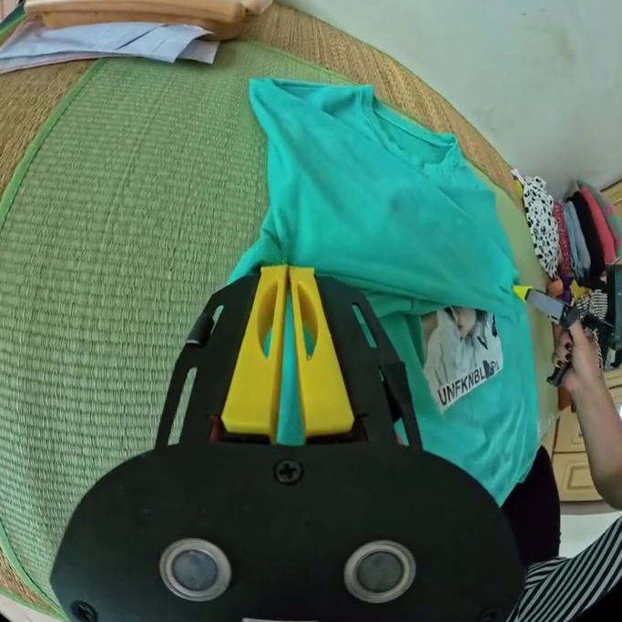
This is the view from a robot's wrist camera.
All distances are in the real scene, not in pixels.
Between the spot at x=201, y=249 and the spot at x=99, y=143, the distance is 15.0 centimeters.
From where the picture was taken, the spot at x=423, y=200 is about 32.0 centimeters away.
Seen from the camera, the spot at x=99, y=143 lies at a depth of 14.9 centimeters.
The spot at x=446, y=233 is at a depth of 33.5 centimeters.
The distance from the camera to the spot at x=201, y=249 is 19.2 centimeters.
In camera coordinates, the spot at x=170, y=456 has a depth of 5.0 centimeters.
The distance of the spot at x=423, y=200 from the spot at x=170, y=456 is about 38.0 centimeters.
